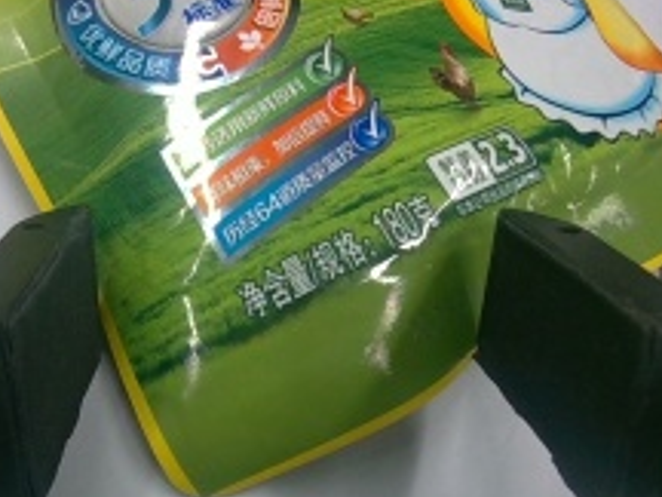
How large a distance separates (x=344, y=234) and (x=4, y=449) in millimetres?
56

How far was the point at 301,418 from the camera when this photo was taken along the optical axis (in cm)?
9.7

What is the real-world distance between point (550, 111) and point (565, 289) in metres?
0.05

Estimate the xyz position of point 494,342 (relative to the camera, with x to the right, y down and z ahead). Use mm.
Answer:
(22, 13, 93)

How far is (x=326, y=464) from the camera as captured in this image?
105 mm

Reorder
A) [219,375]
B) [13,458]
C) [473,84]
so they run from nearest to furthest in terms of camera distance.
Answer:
[13,458]
[219,375]
[473,84]

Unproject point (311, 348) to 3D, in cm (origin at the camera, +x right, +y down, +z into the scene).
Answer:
(-0.3, 1.5, 9.8)

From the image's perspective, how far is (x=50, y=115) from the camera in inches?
4.06

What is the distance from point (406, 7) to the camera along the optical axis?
0.409 feet

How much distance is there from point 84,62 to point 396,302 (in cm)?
6.3

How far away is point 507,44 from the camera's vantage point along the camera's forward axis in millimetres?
129

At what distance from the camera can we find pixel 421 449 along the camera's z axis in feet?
0.37

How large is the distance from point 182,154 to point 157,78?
0.01 metres

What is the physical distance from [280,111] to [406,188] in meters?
0.02

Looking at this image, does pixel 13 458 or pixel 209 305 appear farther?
pixel 209 305

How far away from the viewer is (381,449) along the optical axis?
110 mm

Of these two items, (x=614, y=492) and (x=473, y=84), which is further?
(x=473, y=84)

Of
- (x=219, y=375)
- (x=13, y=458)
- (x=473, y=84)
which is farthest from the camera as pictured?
(x=473, y=84)

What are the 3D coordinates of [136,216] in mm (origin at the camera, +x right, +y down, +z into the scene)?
(-30, -5, 99)

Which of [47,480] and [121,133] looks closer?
[47,480]

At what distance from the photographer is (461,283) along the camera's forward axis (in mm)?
105

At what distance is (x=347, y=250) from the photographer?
101 millimetres

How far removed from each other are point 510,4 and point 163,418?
101 millimetres
